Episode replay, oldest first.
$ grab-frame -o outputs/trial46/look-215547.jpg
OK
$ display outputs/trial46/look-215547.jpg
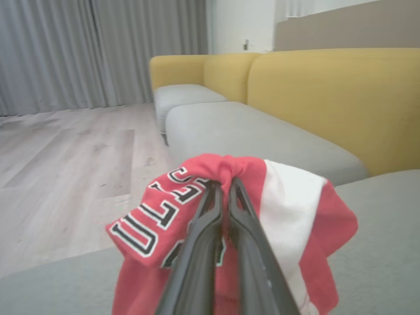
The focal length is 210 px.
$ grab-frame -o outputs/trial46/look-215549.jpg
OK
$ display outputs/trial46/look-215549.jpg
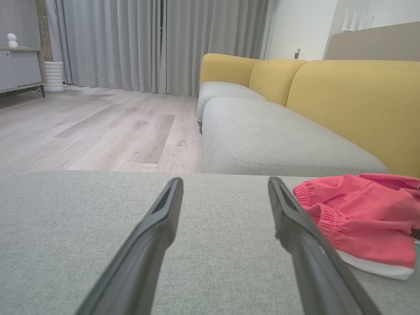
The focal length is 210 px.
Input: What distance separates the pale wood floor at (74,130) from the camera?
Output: Approximately 1.60 meters.
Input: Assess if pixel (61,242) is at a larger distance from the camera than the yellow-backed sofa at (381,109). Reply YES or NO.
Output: NO
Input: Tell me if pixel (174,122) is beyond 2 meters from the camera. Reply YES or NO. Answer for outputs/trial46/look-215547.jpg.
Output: NO
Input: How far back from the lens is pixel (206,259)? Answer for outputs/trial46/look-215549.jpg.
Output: That's 0.21 meters.
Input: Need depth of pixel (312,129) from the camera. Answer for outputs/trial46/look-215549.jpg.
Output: Pixel (312,129) sits about 0.82 meters away.
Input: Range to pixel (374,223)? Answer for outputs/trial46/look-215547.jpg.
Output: Depth: 0.35 meters.
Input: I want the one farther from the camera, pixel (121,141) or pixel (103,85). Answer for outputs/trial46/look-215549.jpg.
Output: Probably pixel (103,85).
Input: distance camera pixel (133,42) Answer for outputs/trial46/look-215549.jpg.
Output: Maybe 3.24 meters.
